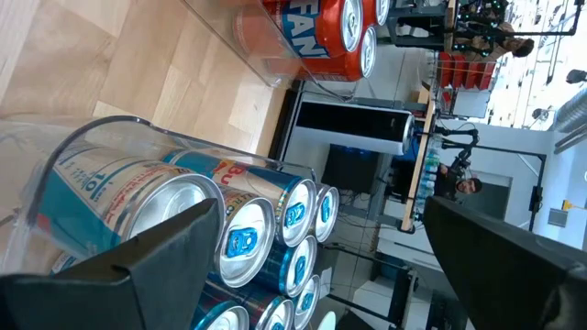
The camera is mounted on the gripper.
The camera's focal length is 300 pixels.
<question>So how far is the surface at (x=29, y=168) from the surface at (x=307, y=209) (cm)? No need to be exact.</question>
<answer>17 cm</answer>
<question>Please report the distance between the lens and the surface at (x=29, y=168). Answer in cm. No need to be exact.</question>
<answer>14 cm</answer>
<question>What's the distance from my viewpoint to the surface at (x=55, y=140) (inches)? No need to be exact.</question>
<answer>6 in</answer>
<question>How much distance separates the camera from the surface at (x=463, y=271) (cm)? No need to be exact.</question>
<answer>9 cm</answer>
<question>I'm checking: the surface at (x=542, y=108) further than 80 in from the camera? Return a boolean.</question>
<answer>true</answer>
